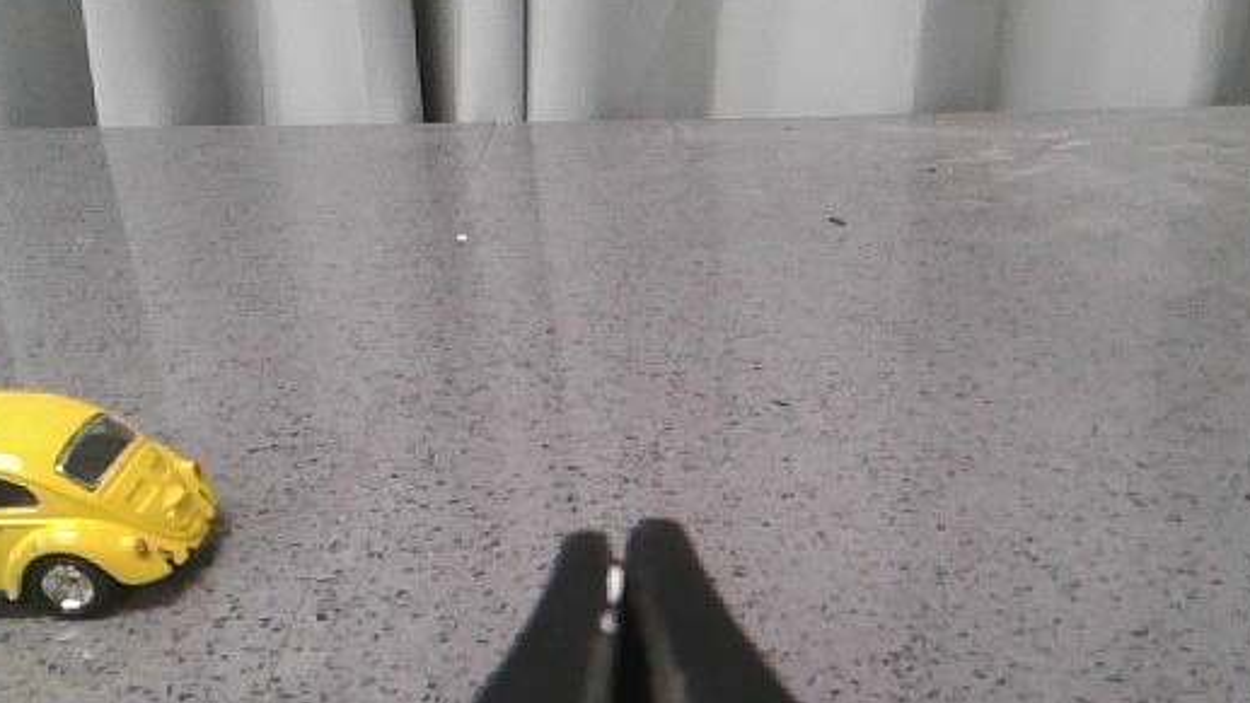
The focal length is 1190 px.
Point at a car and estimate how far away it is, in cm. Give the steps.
Pixel: (10, 523)
Opposite edges: (22, 600), (47, 392)
Size in pixels = √((47 - 22)² + (600 - 392)²) = 209 px
True size ≈ 5.0 cm
Depth = focal length · true size / size in pixels = 1190 · 5.0 / 209 = 28.5 cm
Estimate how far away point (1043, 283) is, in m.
0.444
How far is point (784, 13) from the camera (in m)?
0.681
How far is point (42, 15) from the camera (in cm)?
70.7
